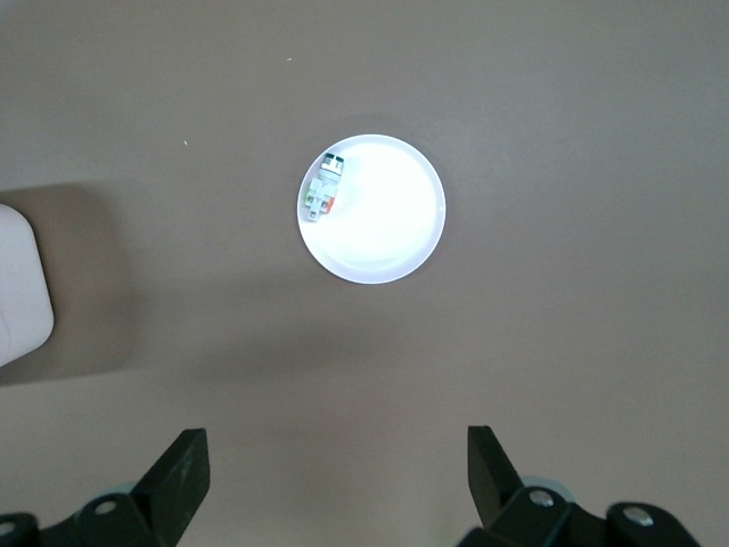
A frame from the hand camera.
<question>what depth is pixel (669, 35) at</question>
<answer>about 52.7 cm</answer>
<question>I'd like the distance from the camera to pixel (210, 39).</question>
<answer>about 53.7 cm</answer>
<question>What's the distance to pixel (627, 396) from the camera position?</question>
<answer>about 59.4 cm</answer>
<question>Camera distance of pixel (608, 124)?</question>
<answer>about 54.3 cm</answer>
<question>I want to know how far pixel (572, 340) is from the camera.</question>
<answer>about 58.4 cm</answer>
<question>How far is pixel (193, 334) from where the picture was taken?</question>
<answer>about 59.3 cm</answer>
<question>Looking at this photo, what's the depth of pixel (268, 21)?</question>
<answer>about 53.3 cm</answer>
<question>What's the 3D distance pixel (608, 124) to pixel (210, 39)?</question>
<answer>about 50.4 cm</answer>
